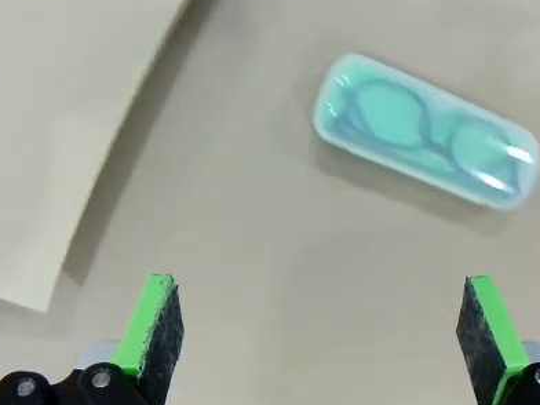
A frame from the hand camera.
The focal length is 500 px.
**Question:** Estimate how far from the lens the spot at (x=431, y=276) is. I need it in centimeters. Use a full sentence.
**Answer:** In camera coordinates, the spot at (x=431, y=276) has a depth of 34.1 cm.

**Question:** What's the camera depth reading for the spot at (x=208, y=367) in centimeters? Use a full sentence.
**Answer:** The picture puts the spot at (x=208, y=367) at a depth of 34.0 cm.

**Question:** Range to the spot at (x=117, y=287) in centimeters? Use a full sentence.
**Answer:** The spot at (x=117, y=287) has a depth from the camera of 33.5 cm.

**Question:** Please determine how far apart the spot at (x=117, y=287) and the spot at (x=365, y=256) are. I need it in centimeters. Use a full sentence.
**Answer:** Going straight from the spot at (x=117, y=287) to the spot at (x=365, y=256) covers 17.3 cm.

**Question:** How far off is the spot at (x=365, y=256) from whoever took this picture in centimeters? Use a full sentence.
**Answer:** The distance from the camera to the spot at (x=365, y=256) is 33.9 cm.

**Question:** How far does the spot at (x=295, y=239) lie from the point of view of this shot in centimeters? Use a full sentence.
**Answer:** Looking through the camera, the spot at (x=295, y=239) is about 33.7 cm away.

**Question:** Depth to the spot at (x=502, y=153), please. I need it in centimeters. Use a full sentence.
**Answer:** The distance from the camera to the spot at (x=502, y=153) is 31.2 cm.

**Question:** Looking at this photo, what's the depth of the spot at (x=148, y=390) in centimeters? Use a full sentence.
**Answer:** The spot at (x=148, y=390) appears at a camera distance of 10.5 cm.

